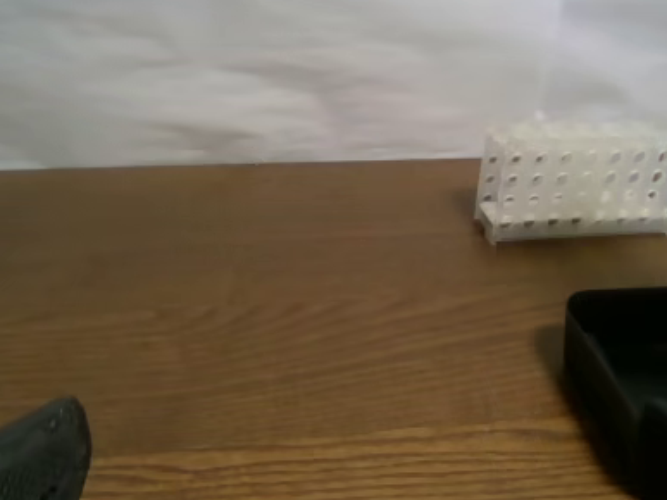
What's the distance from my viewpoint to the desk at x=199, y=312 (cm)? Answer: 40.8 centimetres.
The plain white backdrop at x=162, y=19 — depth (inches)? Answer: 21.7 inches.
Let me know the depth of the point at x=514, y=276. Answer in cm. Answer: 44.5 centimetres.
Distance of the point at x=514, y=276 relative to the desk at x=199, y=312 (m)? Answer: 0.246 metres.
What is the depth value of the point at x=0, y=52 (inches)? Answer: 22.1 inches.
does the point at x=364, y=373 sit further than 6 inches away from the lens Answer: Yes.
